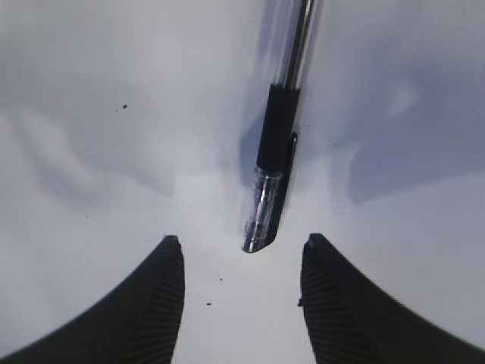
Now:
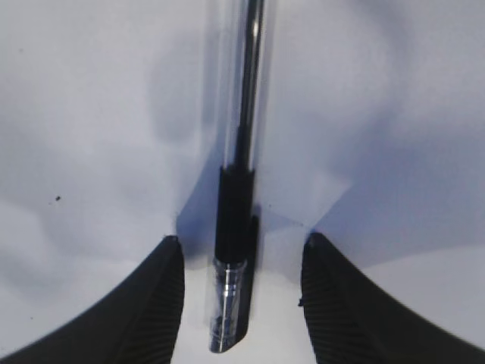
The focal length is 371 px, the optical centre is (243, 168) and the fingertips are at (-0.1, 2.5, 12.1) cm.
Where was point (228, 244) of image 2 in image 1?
[269, 154]
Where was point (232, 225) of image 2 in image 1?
[275, 136]
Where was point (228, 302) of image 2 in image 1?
[262, 208]
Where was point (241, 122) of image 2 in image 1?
[293, 49]
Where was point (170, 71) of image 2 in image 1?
out of view
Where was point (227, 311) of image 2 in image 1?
[260, 216]
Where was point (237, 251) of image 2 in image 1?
[276, 161]
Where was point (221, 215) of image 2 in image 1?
[267, 127]
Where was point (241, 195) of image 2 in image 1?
[286, 110]
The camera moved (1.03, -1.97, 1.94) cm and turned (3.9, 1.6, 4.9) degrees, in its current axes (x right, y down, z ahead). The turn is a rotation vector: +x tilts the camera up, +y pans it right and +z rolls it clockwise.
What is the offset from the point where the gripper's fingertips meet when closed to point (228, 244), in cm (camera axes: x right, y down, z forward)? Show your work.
Same point in image 1: (269, 154)
Lens distortion: small
Corrected for the turn = (269, 154) rotated by (-3.9, -1.6, -4.9) degrees = (258, 178)
Disparity in y = 178 − 244 = -66 px
Pixels from centre = 178 − 168 = 10 px
Depth = (focal length × move down − pixels from centre × move ahead) ÷ disparity = (371 × (-1.97) − 10 × 1.94) ÷ (-66) = (-730.87 − 19.4) ÷ (-66) = -750.27 ÷ (-66) = 11.4 cm
Right of the camera = (x − centre x) × depth ÷ focal length = (228 − 243) × 11.4 ÷ 371 = -0.5 cm
Down from the camera = (y − centre y) × depth ÷ focal length = (244 − 168) × 11.4 ÷ 371 = 2.3 cm
Offset = (right, down, depth) − fingertips = (-0.5, 2.3, 11.4) − (-0.1, 2.5, 12.1) = (-0.4, -0.2, -0.7) cm
Would closing now pinch that exact spot? yes
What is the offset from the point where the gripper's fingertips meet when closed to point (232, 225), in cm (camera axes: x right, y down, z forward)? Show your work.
Same point in image 1: (275, 136)
Lens distortion: small
Corrected for the turn = (275, 136) rotated by (-3.9, -1.6, -4.9) degrees = (263, 159)
Disparity in y = 159 − 225 = -66 px
Pixels from centre = 159 − 168 = -9 px
Depth = (focal length × move down − pixels from centre × move ahead) ÷ disparity = (371 × (-1.97) − (-9) × 1.94) ÷ (-66) = (-730.87 − (-17.46)) ÷ (-66) = -713.41 ÷ (-66) = 10.8 cm
Right of the camera = (x − centre x) × depth ÷ focal length = (232 − 243) × 10.8 ÷ 371 = -0.3 cm
Down from the camera = (y − centre y) × depth ÷ focal length = (225 − 168) × 10.8 ÷ 371 = 1.7 cm
Offset = (right, down, depth) − fingertips = (-0.3, 1.7, 10.8) − (-0.1, 2.5, 12.1) = (-0.2, -0.8, -1.3) cm
Would closing now pinch that exact spot? maybe
